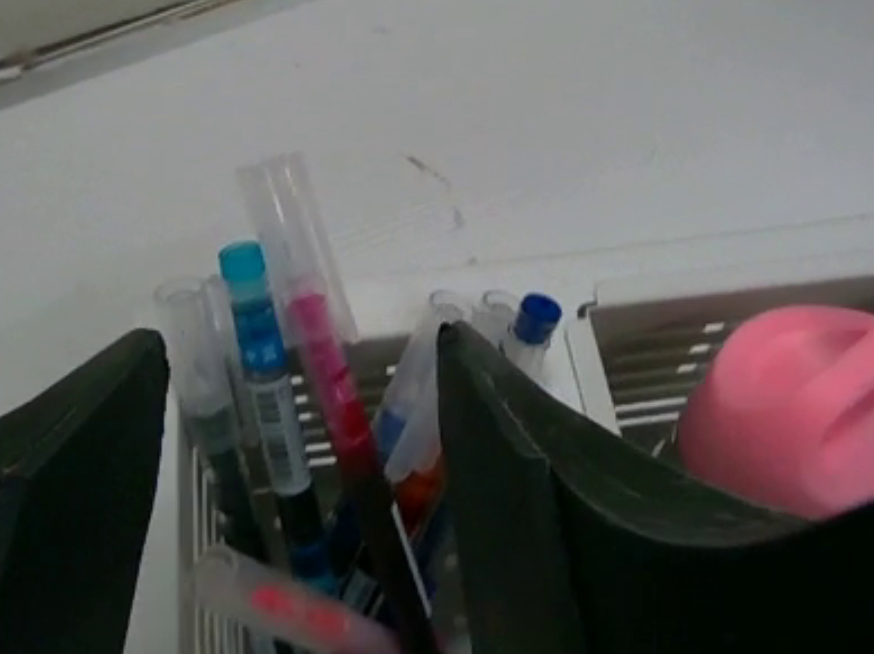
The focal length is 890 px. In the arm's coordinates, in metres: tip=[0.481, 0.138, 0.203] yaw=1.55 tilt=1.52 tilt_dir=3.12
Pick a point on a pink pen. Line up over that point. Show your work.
Pink pen: pixel (315, 300)
Where the gripper would land: (329, 449)
Error right in the image ≈ -0.002 m
Error up in the image ≈ 0.029 m
Image right, in the arm's axes = (cos(yaw), sin(yaw)) = (cos(1.55), sin(1.55)) = (0.021, 1.000)
Image up, in the arm's axes = (-sin(yaw), cos(yaw)) = (-1.000, 0.021)
Move = error right * image right + error up * image up = -0.002 * (0.021, 1.000) + 0.029 * (-1.000, 0.021) = (-0.029, -0.001) m
Target = tip + move = (0.481, 0.138) + (-0.029, -0.001) = (0.452, 0.137) m
Distance to move = sqrt((-0.029)^2 + (-0.001)^2) = 0.029 m
Lined up before the move (within 0.02 m)? 0.029 >= 0.02, so no
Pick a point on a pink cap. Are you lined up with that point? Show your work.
Pink cap: pixel (814, 419)
Where the gripper would land: (329, 449)
Error right in the image ≈ 0.089 m
Error up in the image ≈ -0.007 m (measured in the arm's xy plane; from this camera angle, the point appears above the landing spot)
Image right, in the arm's axes = (cos(yaw), sin(yaw)) = (cos(1.55), sin(1.55)) = (0.021, 1.000)
Image up, in the arm's axes = (-sin(yaw), cos(yaw)) = (-1.000, 0.021)
Move = error right * image right + error up * image up = 0.089 * (0.021, 1.000) + (-0.007) * (-1.000, 0.021) = (0.009, 0.089) m
Target = tip + move = (0.481, 0.138) + (0.009, 0.089) = (0.490, 0.227) m
Distance to move = sqrt(0.009^2 + 0.089^2) = 0.089 m
Lined up (within 0.02 m)? 0.089 >= 0.02, so no
